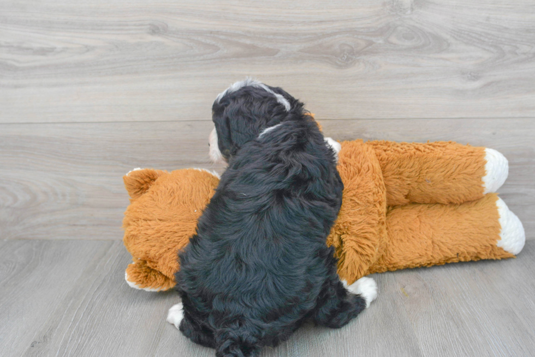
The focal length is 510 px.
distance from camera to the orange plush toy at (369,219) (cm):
69.8
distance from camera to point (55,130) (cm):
83.9
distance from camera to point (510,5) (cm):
74.6
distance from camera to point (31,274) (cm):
82.0
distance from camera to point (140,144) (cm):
83.7
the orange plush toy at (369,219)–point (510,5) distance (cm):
37.8
